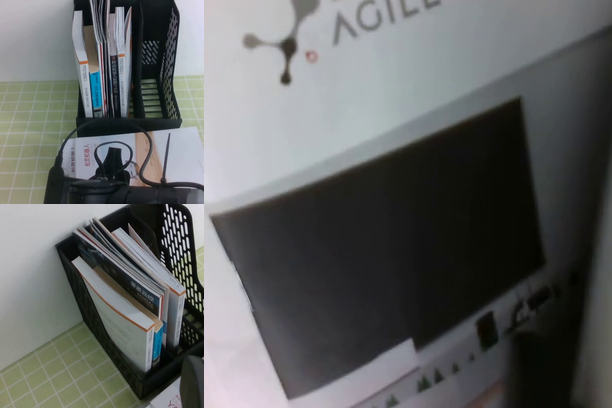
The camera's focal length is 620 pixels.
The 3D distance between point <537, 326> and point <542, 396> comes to 2.1 centimetres.
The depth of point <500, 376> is 10.5 centimetres.
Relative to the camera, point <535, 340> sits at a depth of 10.4 centimetres.
